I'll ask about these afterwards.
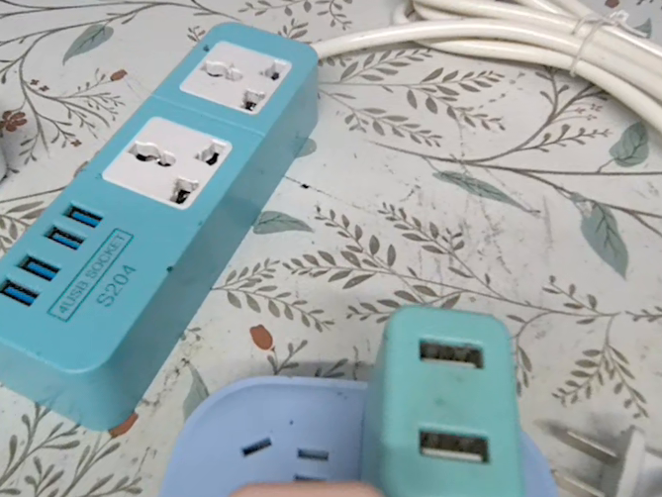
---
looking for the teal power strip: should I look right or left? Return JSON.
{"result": "left"}
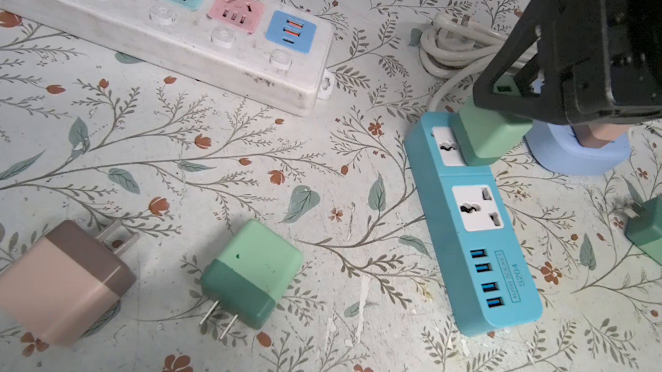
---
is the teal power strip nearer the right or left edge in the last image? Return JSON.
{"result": "right"}
